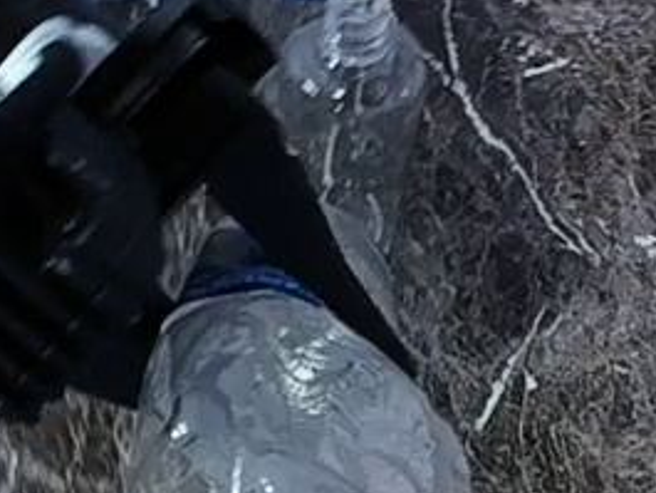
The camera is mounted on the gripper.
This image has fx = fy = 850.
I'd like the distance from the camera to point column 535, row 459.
Roughly 43.1 centimetres
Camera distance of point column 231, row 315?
Roughly 17.2 centimetres
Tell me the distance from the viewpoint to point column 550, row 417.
Roughly 44.4 centimetres
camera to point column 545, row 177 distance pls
Roughly 52.8 centimetres
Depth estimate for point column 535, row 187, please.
Roughly 52.3 centimetres
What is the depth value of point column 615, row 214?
Roughly 51.7 centimetres
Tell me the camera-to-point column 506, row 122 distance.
Roughly 54.8 centimetres
